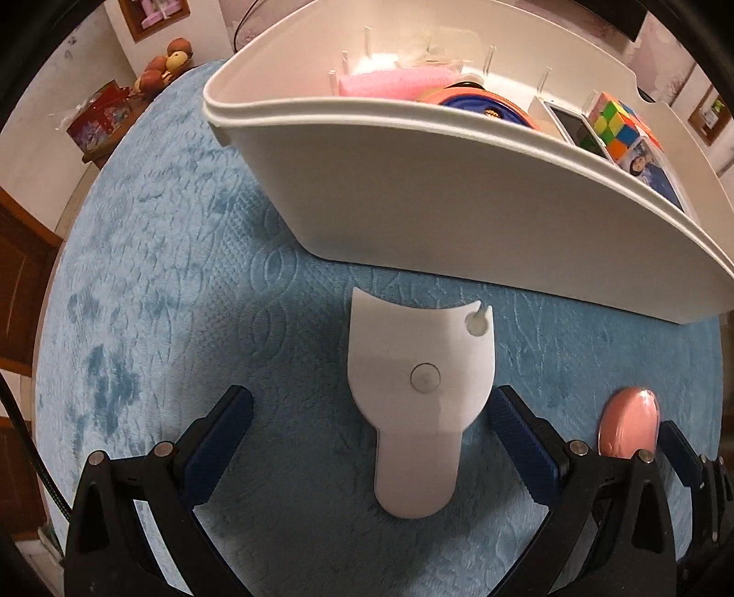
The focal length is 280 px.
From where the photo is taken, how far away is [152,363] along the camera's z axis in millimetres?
106

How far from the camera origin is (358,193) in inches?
2.75

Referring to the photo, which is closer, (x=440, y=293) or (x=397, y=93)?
(x=440, y=293)

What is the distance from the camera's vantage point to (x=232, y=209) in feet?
0.430

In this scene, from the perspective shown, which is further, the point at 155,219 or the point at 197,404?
the point at 155,219

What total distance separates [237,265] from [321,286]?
0.043 m

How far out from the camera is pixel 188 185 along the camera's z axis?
0.139 meters

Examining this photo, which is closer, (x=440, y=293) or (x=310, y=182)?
(x=310, y=182)

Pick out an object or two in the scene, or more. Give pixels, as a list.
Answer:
- printed card (652, 170)

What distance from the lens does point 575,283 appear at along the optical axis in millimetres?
96

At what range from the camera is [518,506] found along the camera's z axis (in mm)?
87

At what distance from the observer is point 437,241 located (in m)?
0.089

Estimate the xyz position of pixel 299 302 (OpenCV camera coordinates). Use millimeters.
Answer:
(-29, -2, 115)

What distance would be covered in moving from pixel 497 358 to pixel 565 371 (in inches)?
1.53

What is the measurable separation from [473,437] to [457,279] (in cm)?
6.7

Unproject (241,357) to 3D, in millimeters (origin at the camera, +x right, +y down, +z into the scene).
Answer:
(-53, 21, 108)

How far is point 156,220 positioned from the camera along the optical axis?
131 mm

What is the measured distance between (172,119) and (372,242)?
0.810 feet
